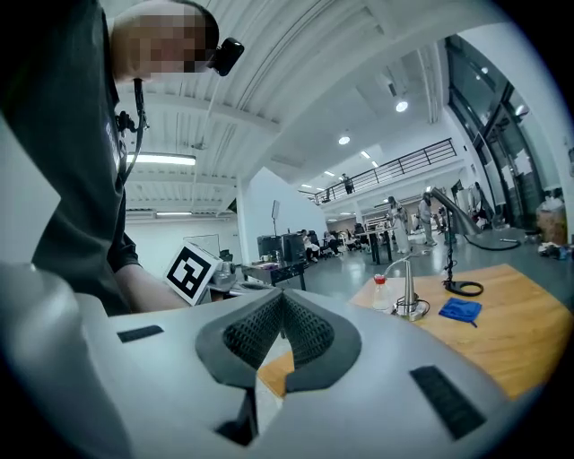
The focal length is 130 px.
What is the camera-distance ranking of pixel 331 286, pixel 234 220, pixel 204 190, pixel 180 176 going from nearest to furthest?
pixel 331 286 → pixel 180 176 → pixel 204 190 → pixel 234 220

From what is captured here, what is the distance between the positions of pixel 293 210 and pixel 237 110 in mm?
3132

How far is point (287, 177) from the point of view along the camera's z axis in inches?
192.43

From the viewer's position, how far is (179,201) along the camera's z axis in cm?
373.4

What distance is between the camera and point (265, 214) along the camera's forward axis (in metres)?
3.468

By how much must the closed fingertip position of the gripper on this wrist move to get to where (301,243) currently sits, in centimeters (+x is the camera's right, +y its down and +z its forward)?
(39.6, 40.1, 375.0)

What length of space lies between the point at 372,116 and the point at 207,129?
4827 millimetres

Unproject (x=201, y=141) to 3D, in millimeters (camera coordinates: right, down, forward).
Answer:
(-1207, -1202, 1505)

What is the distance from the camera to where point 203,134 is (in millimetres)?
1419

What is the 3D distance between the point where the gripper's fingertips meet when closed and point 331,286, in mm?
2309

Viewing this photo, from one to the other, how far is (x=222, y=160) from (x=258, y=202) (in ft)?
4.331

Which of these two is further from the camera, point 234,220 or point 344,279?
point 234,220

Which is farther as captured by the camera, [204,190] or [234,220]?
[234,220]

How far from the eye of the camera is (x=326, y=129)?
3.664m

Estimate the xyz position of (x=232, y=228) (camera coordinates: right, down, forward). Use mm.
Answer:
(-2134, 21, 4992)

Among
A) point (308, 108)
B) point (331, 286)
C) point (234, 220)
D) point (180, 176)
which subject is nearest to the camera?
point (308, 108)

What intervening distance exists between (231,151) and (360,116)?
3.920 meters

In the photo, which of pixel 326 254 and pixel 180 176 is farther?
pixel 326 254

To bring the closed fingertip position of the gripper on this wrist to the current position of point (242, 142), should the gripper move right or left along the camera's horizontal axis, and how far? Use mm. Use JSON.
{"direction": "left", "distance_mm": 794}

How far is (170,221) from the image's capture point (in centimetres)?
375.0

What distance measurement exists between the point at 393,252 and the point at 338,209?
2.808 metres

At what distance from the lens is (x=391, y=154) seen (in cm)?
446.8

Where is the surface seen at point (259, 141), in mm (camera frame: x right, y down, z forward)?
(-506, -1530, 2136)

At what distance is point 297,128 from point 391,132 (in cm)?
514.1

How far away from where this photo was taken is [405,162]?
4.071 m

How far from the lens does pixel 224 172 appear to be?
9.596 feet

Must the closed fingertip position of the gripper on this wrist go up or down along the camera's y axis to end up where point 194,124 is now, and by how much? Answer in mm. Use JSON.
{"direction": "up", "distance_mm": 1538}
